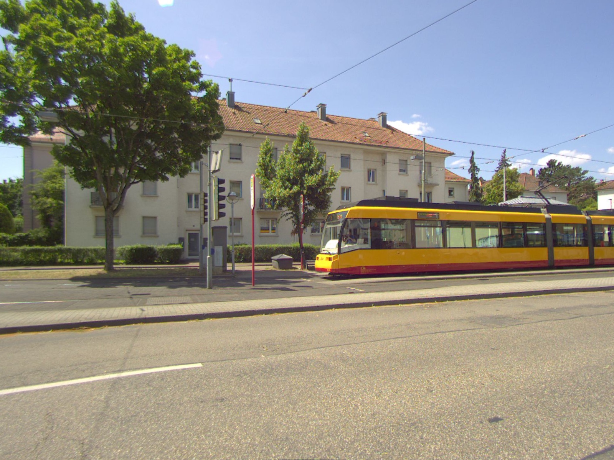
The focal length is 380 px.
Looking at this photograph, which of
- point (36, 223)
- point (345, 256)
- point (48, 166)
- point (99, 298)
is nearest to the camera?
point (99, 298)

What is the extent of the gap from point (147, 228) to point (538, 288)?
25354 millimetres

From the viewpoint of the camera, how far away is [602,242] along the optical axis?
22.1 metres

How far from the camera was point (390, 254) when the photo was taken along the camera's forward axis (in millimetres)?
16090

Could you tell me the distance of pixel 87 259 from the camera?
2305 centimetres

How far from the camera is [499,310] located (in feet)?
25.0

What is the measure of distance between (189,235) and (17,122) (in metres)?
15.6

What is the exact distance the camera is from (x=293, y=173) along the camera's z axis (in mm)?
19985

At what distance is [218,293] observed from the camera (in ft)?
34.9

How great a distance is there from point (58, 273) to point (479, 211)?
18.8 metres

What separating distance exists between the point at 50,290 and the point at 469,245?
1674 centimetres

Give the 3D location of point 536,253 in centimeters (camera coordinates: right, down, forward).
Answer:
(1209, 118, 1983)

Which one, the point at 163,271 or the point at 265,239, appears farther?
the point at 265,239

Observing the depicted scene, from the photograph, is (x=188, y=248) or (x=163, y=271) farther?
(x=188, y=248)

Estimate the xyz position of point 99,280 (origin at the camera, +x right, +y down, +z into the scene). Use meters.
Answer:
(-7.87, 1.83, 14.35)

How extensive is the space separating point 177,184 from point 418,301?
2487cm

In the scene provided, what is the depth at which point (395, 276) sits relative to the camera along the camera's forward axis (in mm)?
14533

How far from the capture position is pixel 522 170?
79240 millimetres

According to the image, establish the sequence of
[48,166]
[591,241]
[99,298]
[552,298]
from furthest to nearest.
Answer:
1. [48,166]
2. [591,241]
3. [99,298]
4. [552,298]

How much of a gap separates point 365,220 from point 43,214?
35448 mm

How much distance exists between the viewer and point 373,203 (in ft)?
53.0

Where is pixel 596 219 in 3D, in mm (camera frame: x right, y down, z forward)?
(16919, -589, 22056)

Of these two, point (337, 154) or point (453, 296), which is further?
point (337, 154)
